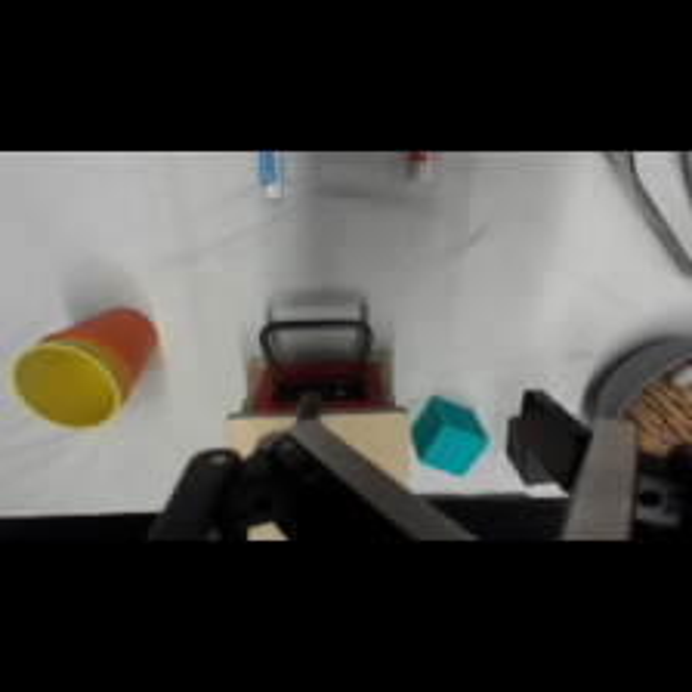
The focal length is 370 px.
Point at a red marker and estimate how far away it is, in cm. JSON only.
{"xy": [424, 171], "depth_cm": 31.8}
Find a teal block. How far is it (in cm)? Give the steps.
Pixel: (449, 437)
Endpoints: (419, 423), (480, 454)
Size in the image = sqrt((480 - 419)^2 + (454 - 423)^2) = 68 px
True size: about 7.3 cm
Depth = focal length * true size / size in the image = 370 * 7.3 / 68 = 39.7 cm
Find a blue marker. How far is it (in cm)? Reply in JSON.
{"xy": [273, 183], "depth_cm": 31.8}
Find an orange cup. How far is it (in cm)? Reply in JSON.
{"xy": [128, 338], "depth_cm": 33.4}
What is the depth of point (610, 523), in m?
0.071
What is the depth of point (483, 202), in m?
0.346
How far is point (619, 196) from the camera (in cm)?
34.8
